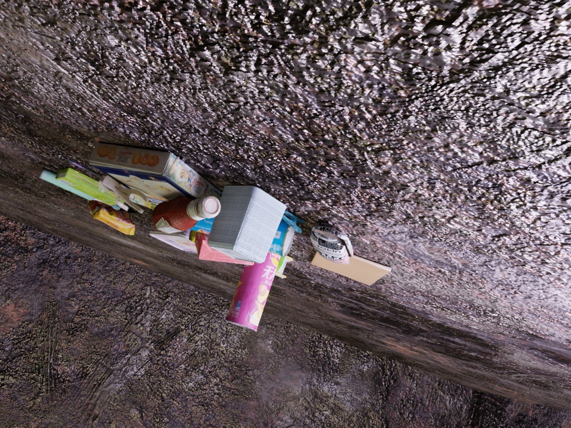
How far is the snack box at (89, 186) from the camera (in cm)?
132.1
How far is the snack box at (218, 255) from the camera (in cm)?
113.1
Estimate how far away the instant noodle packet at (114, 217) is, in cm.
149.6
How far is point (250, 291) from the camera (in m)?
1.11
